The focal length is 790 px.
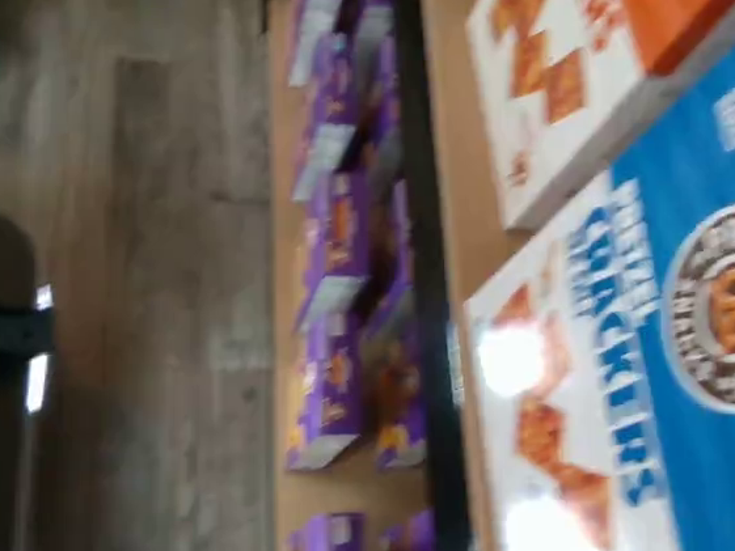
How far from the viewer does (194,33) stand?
4.388ft

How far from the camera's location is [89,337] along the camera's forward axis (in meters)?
1.082

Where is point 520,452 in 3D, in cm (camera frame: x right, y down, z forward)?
(6.5, 7.5, 33.2)

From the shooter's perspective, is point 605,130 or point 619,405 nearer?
point 619,405

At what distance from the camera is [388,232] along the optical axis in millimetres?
1001

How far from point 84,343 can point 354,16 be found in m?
0.602

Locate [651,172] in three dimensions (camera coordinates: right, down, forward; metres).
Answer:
(0.093, -0.034, 0.258)

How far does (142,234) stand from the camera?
116.3 cm

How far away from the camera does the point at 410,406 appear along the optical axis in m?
0.906

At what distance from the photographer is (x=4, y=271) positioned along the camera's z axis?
0.751 m

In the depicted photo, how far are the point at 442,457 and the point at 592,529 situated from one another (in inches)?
5.48

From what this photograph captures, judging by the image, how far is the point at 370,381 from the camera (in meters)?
1.069

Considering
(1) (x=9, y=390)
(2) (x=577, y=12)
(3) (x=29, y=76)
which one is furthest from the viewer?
(3) (x=29, y=76)

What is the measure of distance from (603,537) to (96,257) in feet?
3.226

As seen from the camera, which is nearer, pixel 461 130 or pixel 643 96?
pixel 643 96

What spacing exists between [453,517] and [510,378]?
0.304 feet

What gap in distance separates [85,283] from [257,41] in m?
0.521

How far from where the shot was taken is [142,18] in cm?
132.4

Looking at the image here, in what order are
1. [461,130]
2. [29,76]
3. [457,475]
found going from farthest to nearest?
[29,76]
[461,130]
[457,475]

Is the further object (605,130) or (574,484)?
(605,130)

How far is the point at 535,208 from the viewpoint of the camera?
407 millimetres

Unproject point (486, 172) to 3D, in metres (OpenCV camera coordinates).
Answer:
(0.066, -0.058, 0.438)

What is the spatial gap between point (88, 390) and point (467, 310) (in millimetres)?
786
